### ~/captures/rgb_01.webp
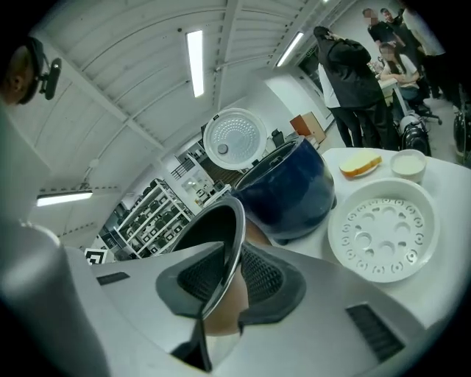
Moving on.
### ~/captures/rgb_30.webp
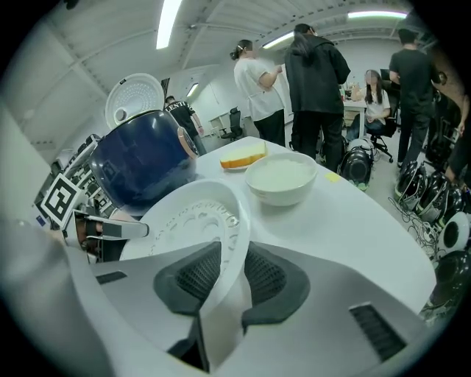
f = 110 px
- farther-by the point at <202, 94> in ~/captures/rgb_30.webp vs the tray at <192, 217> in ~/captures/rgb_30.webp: 341 cm
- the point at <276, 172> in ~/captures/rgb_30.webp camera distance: 16 cm
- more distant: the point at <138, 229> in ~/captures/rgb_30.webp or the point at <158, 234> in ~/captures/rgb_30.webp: the point at <158, 234> in ~/captures/rgb_30.webp
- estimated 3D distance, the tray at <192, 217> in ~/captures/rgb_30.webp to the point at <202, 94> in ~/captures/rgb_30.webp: 515 cm
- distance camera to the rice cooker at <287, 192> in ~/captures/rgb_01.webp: 20 cm
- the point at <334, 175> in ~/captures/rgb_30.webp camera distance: 15 cm
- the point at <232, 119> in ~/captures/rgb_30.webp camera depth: 292 cm
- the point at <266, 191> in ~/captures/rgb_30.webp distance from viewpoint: 12 cm
